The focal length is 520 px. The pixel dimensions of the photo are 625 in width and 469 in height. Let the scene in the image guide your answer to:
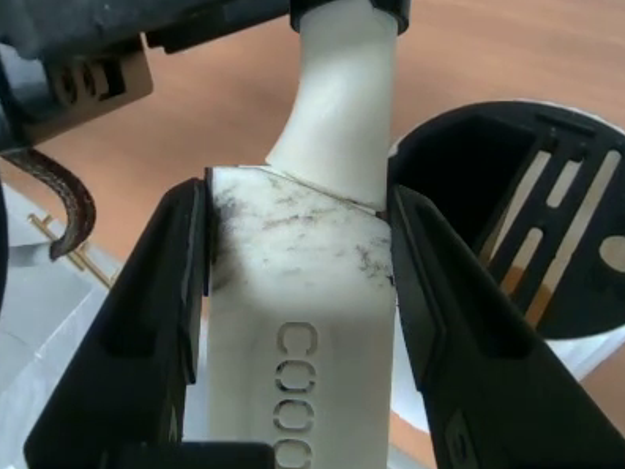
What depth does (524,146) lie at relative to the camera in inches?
12.03

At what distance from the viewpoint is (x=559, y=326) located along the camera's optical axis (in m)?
0.246

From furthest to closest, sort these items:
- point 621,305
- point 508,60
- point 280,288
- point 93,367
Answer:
point 508,60 → point 621,305 → point 280,288 → point 93,367

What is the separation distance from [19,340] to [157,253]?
136.6 centimetres

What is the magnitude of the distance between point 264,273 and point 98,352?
0.158 ft

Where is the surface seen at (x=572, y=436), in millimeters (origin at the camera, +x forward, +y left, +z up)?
(73, -34, -27)

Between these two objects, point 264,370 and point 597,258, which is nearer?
point 264,370

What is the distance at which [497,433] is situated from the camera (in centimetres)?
7.3

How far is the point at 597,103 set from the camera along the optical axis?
58.7cm

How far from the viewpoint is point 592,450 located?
71mm

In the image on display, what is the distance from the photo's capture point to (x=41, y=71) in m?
0.081

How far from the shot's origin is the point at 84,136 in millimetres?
653

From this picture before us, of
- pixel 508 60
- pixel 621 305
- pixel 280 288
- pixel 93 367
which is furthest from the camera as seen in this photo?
pixel 508 60

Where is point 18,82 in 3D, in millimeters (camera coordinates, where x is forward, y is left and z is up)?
(81, 50, 26)

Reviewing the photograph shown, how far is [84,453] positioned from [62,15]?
2.53 inches

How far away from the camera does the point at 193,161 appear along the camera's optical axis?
1.984ft

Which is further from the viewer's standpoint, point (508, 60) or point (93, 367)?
point (508, 60)

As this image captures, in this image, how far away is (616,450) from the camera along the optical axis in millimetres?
72

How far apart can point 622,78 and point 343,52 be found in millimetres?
602

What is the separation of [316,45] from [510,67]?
1.926 feet

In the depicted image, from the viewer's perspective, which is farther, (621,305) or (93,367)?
(621,305)

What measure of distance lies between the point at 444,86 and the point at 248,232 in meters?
0.568

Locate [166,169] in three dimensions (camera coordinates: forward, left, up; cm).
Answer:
(60.5, 17.8, 7.9)
